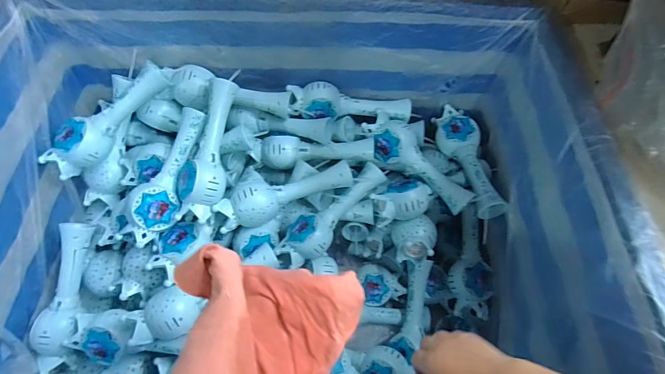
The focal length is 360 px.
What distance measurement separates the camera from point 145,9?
0.547 m

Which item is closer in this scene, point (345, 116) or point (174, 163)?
point (174, 163)

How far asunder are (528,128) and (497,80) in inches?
4.86

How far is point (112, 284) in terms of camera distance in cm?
59.7

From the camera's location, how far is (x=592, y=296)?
1.288ft

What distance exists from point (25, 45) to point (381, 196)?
0.598 metres

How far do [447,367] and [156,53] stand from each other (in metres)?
0.650

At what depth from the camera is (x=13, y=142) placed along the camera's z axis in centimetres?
53.2

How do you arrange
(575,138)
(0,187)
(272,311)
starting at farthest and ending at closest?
(0,187) > (575,138) > (272,311)

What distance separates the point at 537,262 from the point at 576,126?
19.5 centimetres

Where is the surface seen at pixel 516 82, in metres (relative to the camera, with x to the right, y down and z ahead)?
(0.298, -0.169, 0.575)

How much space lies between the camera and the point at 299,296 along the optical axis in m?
0.279

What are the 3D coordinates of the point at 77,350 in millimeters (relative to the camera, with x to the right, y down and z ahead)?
(-409, 264, 578)

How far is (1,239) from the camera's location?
20.41 inches

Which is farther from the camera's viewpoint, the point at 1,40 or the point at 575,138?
the point at 1,40

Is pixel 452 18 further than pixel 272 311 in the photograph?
Yes

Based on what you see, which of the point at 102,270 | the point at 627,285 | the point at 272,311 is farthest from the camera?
the point at 102,270

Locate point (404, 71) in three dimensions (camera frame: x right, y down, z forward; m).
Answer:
(0.128, -0.206, 0.638)

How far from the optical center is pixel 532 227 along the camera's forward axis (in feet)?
1.696

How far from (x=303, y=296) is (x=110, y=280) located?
1.584 ft

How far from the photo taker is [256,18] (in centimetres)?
55.3

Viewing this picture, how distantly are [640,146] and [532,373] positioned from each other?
10.59 inches

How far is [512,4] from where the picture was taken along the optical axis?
0.538 m
